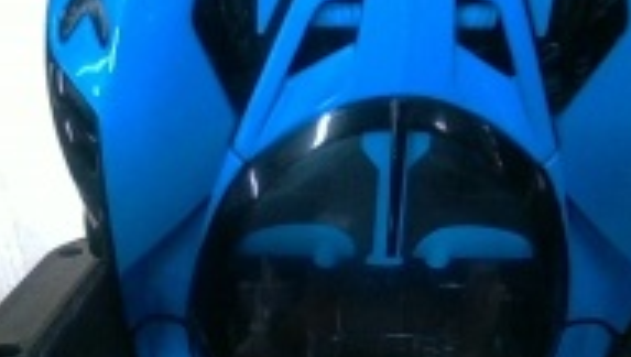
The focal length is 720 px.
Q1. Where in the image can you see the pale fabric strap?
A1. no pale fabric strap in view

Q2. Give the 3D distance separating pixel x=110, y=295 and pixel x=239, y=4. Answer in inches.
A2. 1.5

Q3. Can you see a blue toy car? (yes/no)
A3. yes

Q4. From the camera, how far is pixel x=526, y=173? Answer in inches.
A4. 2.8

